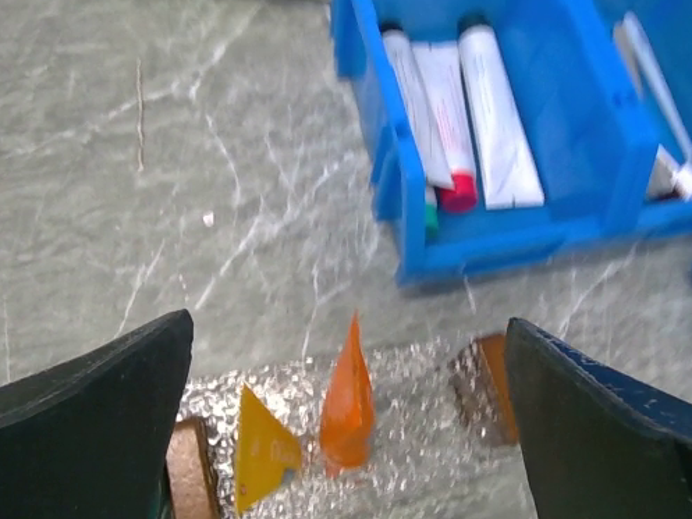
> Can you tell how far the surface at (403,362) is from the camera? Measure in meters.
0.375 m
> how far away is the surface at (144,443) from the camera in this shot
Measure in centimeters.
11.9 cm
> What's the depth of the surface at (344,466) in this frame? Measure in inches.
11.5 in
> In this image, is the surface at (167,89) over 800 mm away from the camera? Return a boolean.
false
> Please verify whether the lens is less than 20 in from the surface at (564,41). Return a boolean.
true
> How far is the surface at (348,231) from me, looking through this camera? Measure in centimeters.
40.9 cm
